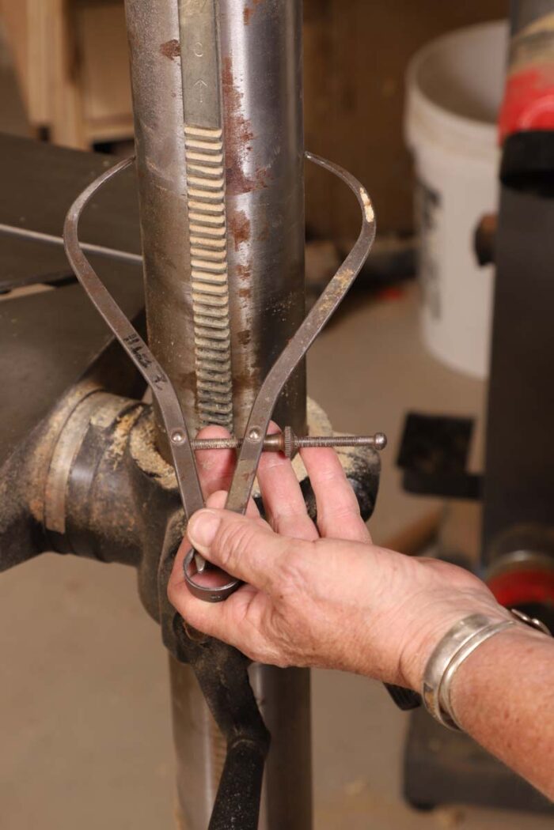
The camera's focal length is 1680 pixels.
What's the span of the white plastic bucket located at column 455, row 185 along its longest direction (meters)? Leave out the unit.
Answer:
0.46
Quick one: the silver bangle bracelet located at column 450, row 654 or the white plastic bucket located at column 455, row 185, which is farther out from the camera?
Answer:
white plastic bucket
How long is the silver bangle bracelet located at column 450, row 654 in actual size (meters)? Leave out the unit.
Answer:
0.05
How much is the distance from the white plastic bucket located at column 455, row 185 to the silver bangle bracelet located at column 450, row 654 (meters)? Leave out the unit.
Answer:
1.45
